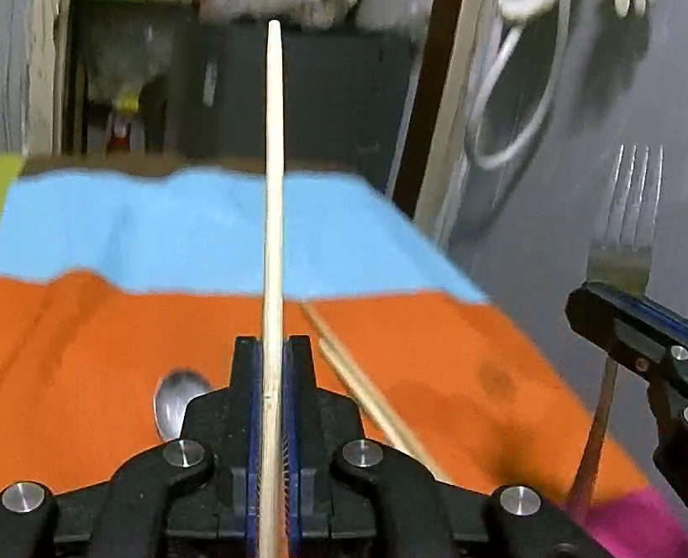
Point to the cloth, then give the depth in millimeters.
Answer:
[95,392], 224 millimeters

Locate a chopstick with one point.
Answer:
[273,190]

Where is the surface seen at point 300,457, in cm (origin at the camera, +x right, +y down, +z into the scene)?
(-0.7, 3.0, 8.3)

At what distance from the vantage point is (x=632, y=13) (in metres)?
0.655

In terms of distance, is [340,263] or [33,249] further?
[340,263]

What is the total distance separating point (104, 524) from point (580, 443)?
0.909 feet

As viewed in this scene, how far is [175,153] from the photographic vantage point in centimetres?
141.6

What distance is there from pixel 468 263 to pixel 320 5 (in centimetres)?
69.3

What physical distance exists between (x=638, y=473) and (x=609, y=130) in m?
0.659

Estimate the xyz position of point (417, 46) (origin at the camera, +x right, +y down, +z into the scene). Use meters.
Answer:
(0.197, -0.571, 1.189)

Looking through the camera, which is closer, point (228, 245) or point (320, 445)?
point (320, 445)

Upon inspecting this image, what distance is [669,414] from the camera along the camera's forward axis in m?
0.117

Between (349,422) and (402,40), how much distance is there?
4.175 feet

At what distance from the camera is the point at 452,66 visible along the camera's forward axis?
882mm

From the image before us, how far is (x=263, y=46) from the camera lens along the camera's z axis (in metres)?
1.021

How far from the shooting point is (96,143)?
165.2cm

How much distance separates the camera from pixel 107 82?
5.461 ft

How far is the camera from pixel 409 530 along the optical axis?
0.068 meters

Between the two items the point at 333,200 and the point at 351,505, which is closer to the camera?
the point at 351,505
